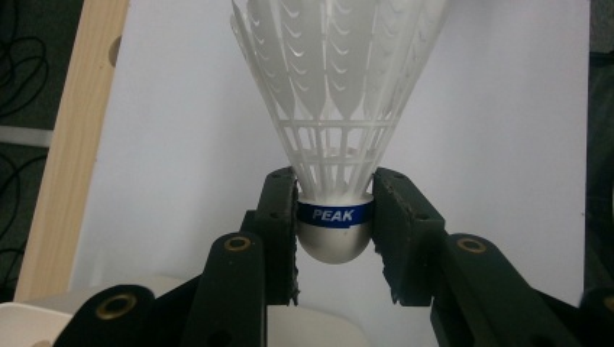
Prompt: How far is the white plastic shuttlecock at (333, 109) to the point at (73, 26) in inches? Leave out the unit.
Response: 67.8

Prompt: Looking at this photo, what's the depth of the point at (73, 26) in inches? Leave out the unit.
Response: 52.4

Prompt: Which sits further from the lens, the point at (488, 136) or the white plastic shuttlecock at (333, 109)?
Response: point at (488, 136)

Prompt: how far apart the point at (325, 159) and the point at (6, 135)
[inches] Leave out the unit.
Response: 69.9

Prompt: Estimate, in the real 3D scene, the distance from the point at (216, 253) to the point at (488, 136). [inches] Leave out the unit.
Response: 11.8

Prompt: How far does the camera sit from the point at (330, 26) in inches? Leave out the unit.
Response: 2.5

Prompt: Is the point at (325, 159) further back in the scene than the point at (244, 193)? True or false?
Response: False.

